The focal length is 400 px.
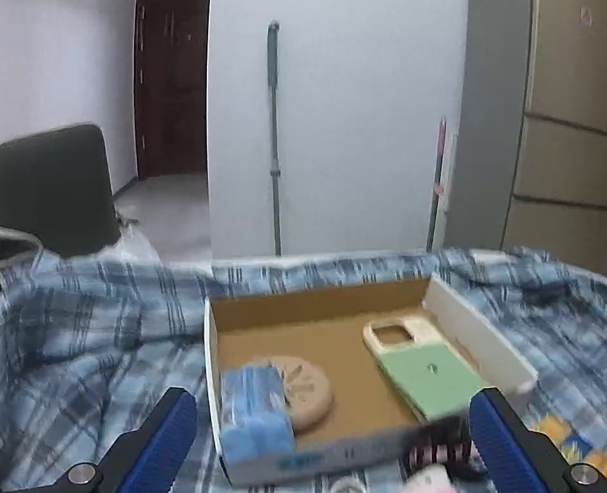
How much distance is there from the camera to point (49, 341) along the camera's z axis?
295 millimetres

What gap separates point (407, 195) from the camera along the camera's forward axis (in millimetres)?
1526

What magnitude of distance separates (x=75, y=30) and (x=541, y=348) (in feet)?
10.677

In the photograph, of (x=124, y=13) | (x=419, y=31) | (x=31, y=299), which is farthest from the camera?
(x=124, y=13)

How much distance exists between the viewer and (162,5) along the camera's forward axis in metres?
3.332

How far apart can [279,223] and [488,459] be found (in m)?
1.448

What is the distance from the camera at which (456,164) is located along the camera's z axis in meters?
1.456

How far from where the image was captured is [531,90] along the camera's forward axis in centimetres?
91.1

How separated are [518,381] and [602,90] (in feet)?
3.697

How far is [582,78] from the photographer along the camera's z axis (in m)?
0.878

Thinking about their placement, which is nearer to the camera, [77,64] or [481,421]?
[481,421]

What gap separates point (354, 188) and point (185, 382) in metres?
1.275

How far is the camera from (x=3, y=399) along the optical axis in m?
0.214

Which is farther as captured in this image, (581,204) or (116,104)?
(116,104)

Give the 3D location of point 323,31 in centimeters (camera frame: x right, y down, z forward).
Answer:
(5.6, -77.4, 127.5)

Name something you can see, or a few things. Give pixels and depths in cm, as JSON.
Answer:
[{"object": "green case", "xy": [432, 378], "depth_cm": 29.1}, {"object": "open cardboard box", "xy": [323, 455], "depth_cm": 21.9}, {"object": "cream phone case", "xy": [400, 339], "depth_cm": 36.6}, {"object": "blue tissue pack", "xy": [255, 410], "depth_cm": 21.5}, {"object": "round beige disc", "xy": [307, 388], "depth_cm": 28.9}]

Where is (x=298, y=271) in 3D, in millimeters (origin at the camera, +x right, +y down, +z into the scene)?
(-6, 32, 505)

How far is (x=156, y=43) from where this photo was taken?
3.487 m
